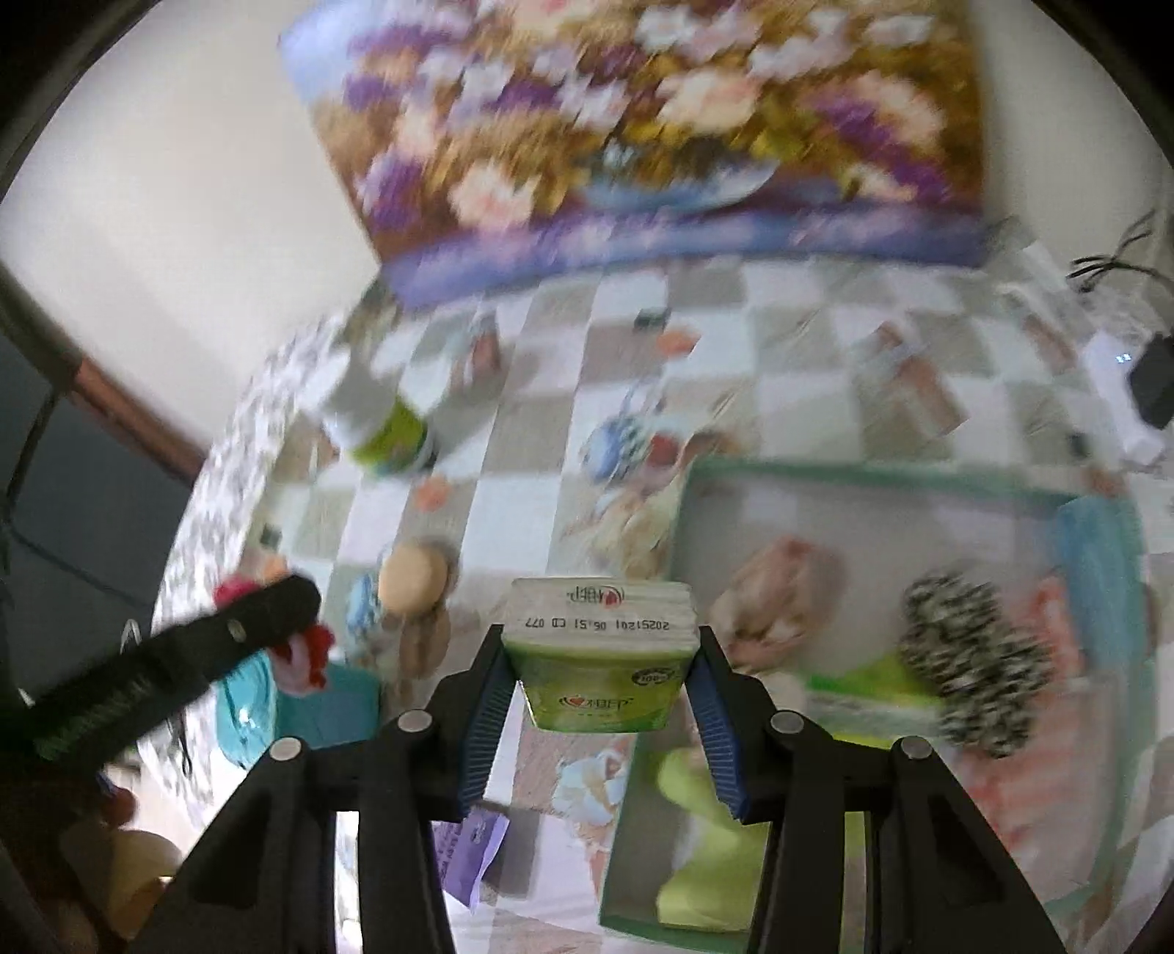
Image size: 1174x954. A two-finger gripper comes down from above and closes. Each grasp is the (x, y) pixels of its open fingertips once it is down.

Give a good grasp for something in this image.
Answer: [[394, 630], [438, 535]]

